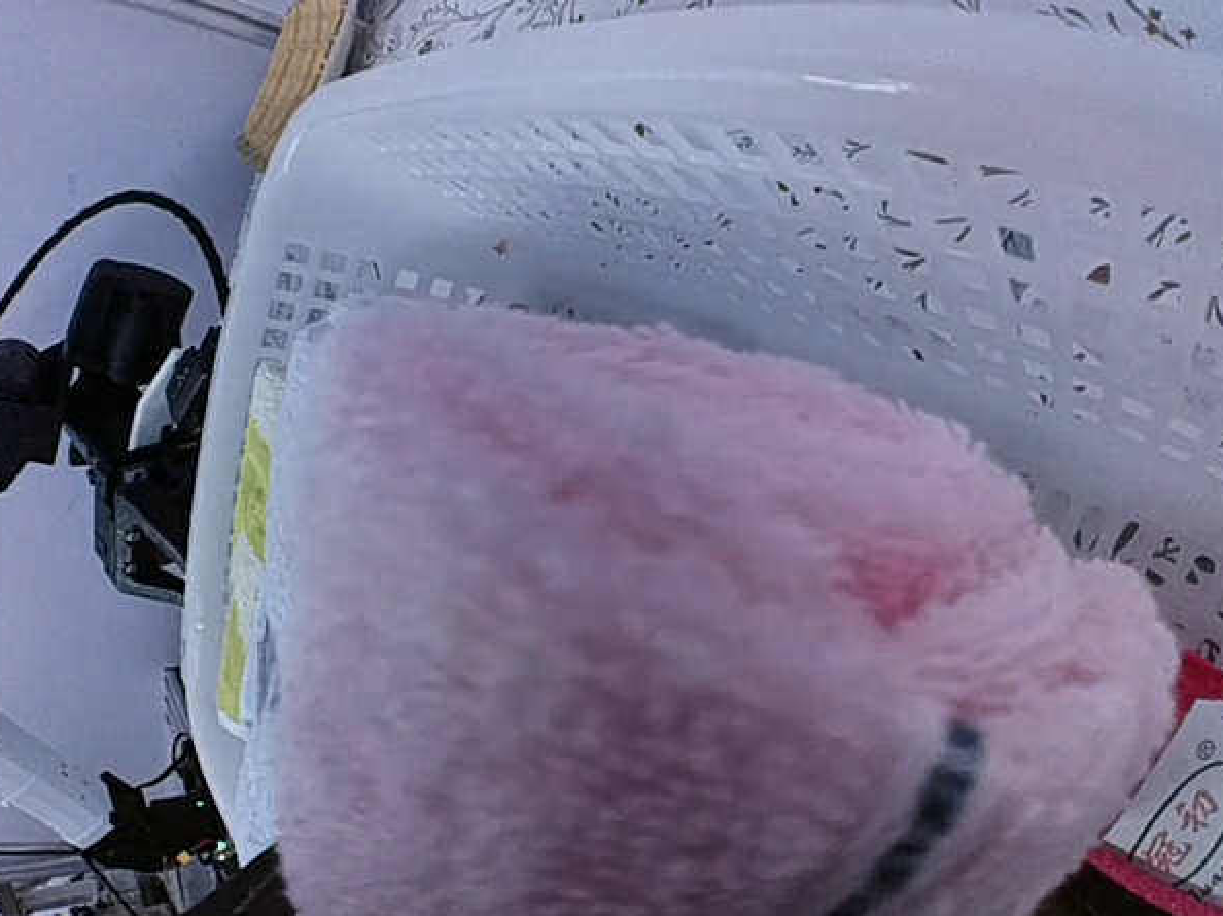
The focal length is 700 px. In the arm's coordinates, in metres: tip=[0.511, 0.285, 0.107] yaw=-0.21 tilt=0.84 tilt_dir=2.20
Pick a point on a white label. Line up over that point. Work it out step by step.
White label: pixel (1213, 807)
Going straight down, the gripper lands at: (673, 840)
Offset right in the image ~ 0.076 m
Offset up in the image ~ 0.005 m
Image right, in the arm's axes = (cos(yaw), sin(yaw)) = (cos(-0.21), sin(-0.21)) = (0.978, -0.208)
Image up, in the arm's axes = (-sin(yaw), cos(yaw)) = (0.208, 0.978)
Move = offset right * image right + offset up * image up = 0.076 * (0.978, -0.208) + 0.005 * (0.208, 0.978) = (0.075, -0.011) m
Goal = tip + move = (0.511, 0.285) + (0.075, -0.011) = (0.586, 0.274) m
Length of the move = sqrt(0.075**2 + (-0.011)**2) = 0.076 m
Lined up to begin with (within 0.02 m)? 0.076 >= 0.02, so no
